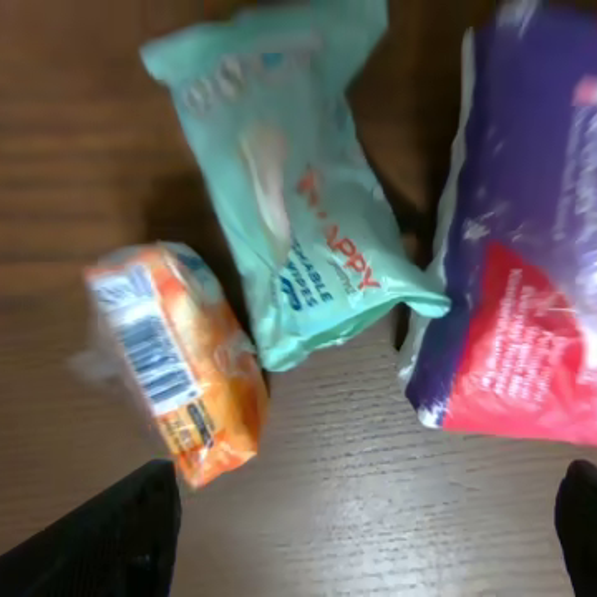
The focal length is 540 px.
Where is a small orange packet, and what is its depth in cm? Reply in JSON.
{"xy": [173, 365], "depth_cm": 16.5}
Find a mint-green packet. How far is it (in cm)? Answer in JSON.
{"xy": [299, 184], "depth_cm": 16.6}
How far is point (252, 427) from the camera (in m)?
0.182
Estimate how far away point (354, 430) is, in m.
0.221
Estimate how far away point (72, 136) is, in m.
0.201
